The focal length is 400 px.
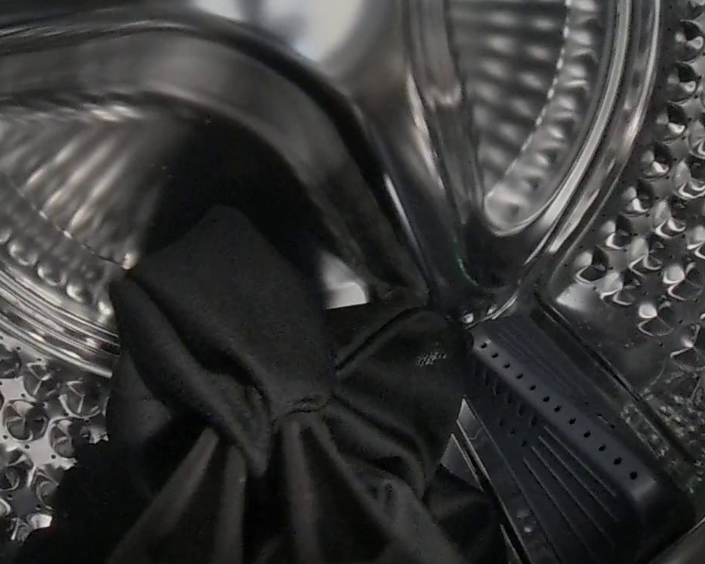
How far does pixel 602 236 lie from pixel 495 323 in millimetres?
95

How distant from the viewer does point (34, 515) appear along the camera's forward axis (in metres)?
0.136

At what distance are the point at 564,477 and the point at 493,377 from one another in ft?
0.227

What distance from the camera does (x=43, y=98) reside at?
134mm

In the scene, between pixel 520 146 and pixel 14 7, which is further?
pixel 520 146

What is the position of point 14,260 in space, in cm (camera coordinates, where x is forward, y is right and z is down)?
(18.2, -19.9, -0.5)

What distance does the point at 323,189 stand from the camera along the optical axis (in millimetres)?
198

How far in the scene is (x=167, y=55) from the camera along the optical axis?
135mm

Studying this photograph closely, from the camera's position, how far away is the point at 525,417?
0.211m

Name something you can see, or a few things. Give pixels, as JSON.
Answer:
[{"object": "bunched black garment", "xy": [269, 428]}]

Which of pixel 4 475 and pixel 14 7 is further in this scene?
pixel 4 475

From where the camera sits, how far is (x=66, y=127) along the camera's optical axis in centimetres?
15.4

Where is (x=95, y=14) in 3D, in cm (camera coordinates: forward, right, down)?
(11.3, -10.0, -10.7)

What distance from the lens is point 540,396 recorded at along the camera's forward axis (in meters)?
0.210

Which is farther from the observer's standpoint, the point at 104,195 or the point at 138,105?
the point at 104,195

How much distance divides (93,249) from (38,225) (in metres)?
0.037

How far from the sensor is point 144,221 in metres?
0.202

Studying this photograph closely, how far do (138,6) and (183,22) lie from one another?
0.020m
